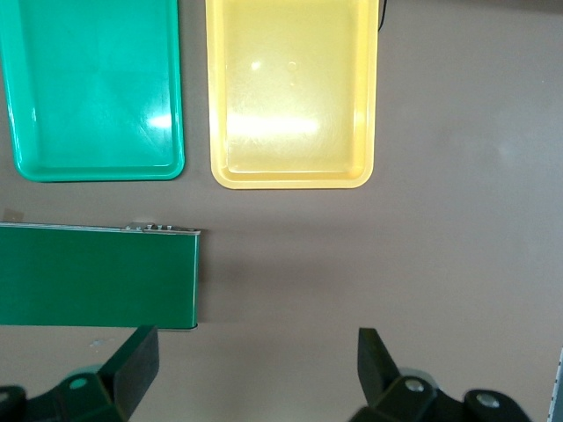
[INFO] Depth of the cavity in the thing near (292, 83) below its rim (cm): 2.2
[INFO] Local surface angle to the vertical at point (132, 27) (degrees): 90
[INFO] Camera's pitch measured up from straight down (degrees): 10
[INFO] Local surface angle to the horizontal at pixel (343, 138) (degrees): 1
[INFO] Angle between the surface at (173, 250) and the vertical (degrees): 88
